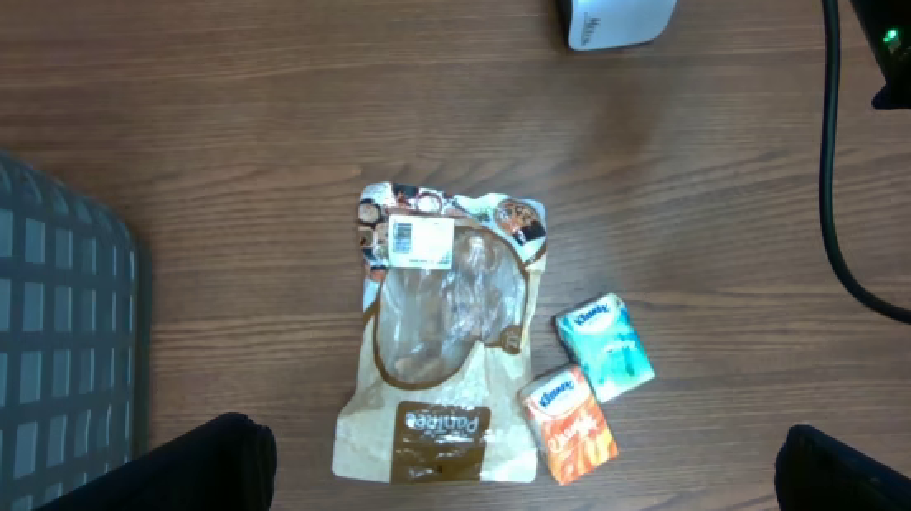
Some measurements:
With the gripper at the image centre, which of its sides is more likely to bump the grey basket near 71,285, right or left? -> left
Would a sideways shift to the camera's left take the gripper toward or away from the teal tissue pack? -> away from
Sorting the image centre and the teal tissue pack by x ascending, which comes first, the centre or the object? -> the centre
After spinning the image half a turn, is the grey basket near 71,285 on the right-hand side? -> yes
